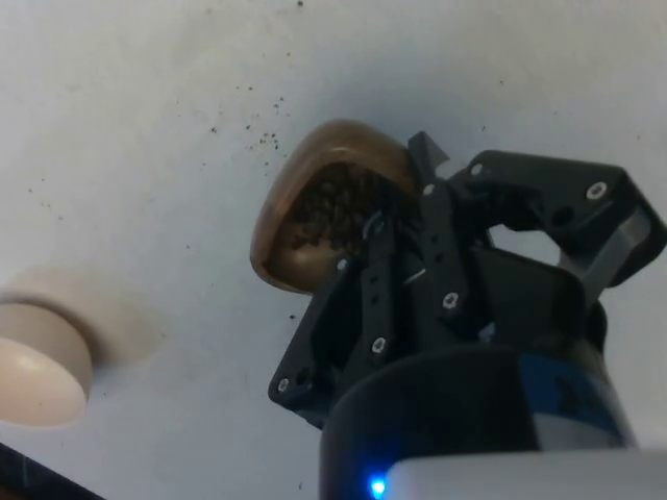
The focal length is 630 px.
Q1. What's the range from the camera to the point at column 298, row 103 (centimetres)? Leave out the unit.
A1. 35.3

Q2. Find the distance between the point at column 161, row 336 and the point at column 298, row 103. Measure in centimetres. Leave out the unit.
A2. 24.7

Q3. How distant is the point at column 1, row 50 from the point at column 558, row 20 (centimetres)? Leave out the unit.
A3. 29.3

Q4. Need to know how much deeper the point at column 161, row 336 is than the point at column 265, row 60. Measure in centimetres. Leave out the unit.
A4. 17.3

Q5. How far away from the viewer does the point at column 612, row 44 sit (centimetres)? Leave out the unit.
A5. 31.2

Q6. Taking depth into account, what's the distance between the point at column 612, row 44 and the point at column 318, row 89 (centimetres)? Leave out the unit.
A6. 14.8

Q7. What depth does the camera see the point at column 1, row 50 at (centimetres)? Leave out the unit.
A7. 34.9

